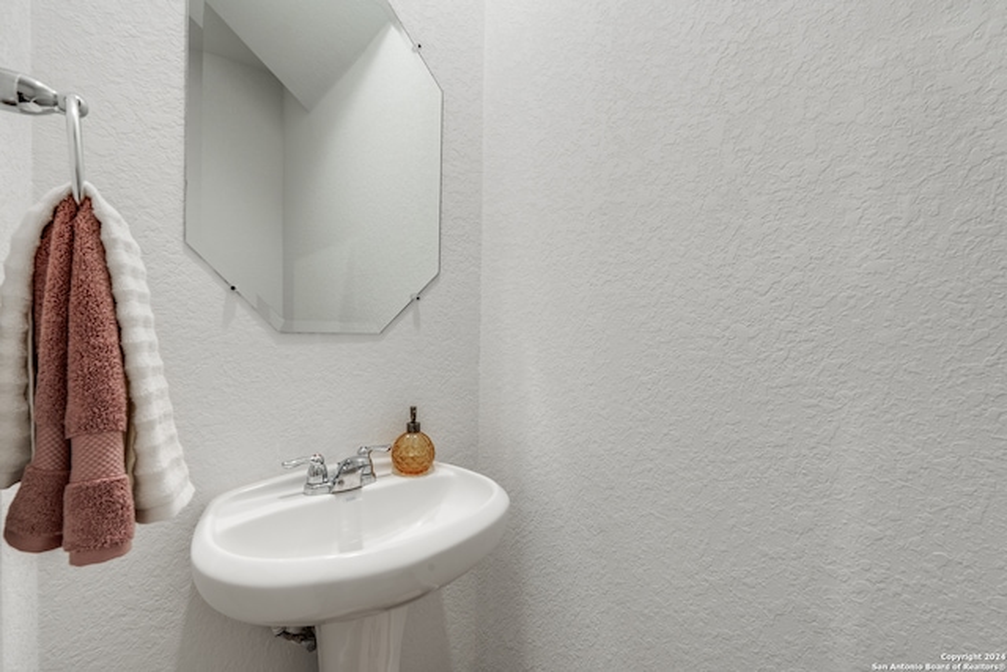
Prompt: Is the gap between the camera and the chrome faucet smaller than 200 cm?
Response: Yes

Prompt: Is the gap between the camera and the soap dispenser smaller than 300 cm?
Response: Yes

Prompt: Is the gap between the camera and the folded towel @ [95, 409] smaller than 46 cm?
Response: No

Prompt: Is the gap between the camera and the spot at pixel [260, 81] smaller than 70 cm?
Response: No

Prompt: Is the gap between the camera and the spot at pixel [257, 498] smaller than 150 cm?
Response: Yes

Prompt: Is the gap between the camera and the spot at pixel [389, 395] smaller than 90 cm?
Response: No

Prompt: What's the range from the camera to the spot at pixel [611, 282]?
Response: About 108.5 cm

